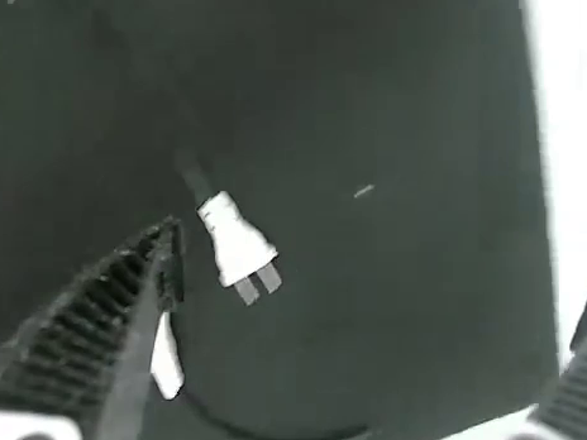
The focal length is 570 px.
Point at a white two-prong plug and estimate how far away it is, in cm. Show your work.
Location: (244, 253)
Opposite edges: (217, 265), (257, 231)
Apparent size = sqrt((257 - 217)^2 + (265 - 231)^2) = 52 px
True size ≈ 2.5 cm
Depth = focal length * true size / apparent size = 570 * 2.5 / 52 = 27.4 cm
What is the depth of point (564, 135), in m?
0.333
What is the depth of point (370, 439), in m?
0.319
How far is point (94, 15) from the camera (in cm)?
24.0
